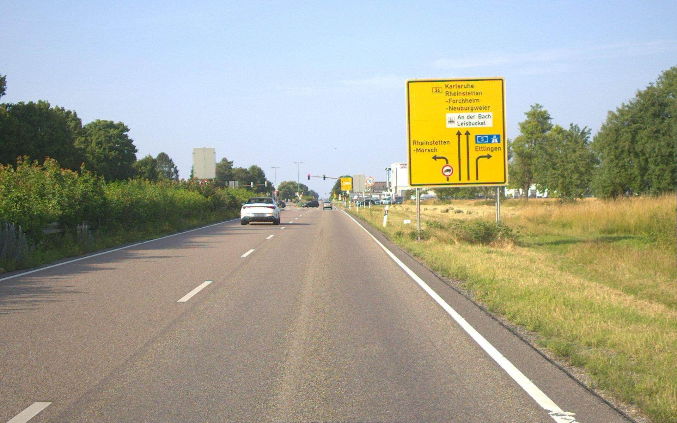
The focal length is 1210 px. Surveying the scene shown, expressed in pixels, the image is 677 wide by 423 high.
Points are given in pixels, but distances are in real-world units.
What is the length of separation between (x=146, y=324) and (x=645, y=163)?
69.5m

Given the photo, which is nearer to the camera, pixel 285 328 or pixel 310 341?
pixel 310 341

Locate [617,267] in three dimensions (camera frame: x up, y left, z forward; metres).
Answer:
(-1.26, -5.98, 25.69)

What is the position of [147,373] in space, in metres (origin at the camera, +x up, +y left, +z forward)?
(-1.39, 1.58, 10.13)

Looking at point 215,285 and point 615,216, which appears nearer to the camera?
point 215,285

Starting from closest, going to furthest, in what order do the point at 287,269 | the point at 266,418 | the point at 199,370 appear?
the point at 266,418 → the point at 199,370 → the point at 287,269

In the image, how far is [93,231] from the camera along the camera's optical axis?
99.9 feet

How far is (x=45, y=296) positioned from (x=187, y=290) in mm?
2205

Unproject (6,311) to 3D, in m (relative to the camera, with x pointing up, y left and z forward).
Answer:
(-1.31, 4.18, 15.29)

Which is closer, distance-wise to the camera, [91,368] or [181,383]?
[181,383]

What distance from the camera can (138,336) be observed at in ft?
41.3

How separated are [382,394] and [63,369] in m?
2.99

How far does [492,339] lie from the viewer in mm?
12468

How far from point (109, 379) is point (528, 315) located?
6.57m

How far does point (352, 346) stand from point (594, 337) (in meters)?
2.92

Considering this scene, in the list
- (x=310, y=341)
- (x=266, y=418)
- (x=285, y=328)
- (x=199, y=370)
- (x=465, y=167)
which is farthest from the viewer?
(x=465, y=167)

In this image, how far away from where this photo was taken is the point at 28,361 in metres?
10.8

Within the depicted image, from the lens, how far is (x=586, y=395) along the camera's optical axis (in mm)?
9168

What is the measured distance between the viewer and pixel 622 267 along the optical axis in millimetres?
25369

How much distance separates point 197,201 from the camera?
186 ft

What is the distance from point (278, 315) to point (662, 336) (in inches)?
182

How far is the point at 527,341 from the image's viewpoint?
12517 millimetres

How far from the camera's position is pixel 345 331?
43.7 ft
